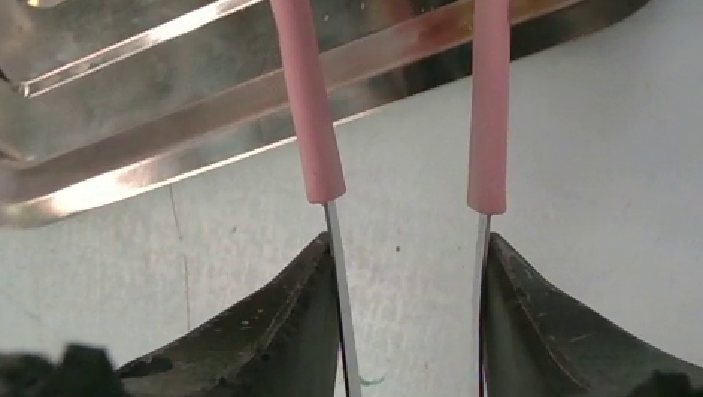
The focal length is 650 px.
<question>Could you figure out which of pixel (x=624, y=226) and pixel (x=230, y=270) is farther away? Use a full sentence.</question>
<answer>Of pixel (x=624, y=226) and pixel (x=230, y=270), the more remote from the camera is pixel (x=230, y=270).</answer>
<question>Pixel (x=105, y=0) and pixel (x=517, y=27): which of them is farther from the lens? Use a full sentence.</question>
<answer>Between pixel (x=517, y=27) and pixel (x=105, y=0), the one that lies farther from the camera is pixel (x=105, y=0).</answer>
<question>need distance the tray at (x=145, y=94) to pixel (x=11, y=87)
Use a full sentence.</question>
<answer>The actual distance between the tray at (x=145, y=94) and pixel (x=11, y=87) is close to 4.7 cm.</answer>
